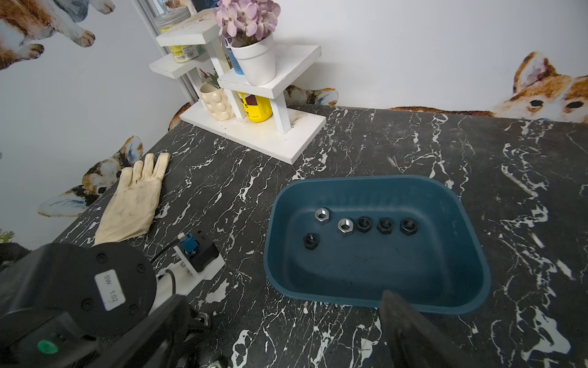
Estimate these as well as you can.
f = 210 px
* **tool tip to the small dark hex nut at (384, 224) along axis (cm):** 20.2
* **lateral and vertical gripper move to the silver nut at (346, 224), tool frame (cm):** 9.7 right, 11.4 down
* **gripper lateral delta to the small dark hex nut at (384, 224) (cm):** 15.4 right
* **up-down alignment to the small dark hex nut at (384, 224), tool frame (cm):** 10.5 down
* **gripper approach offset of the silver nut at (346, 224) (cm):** 21.4
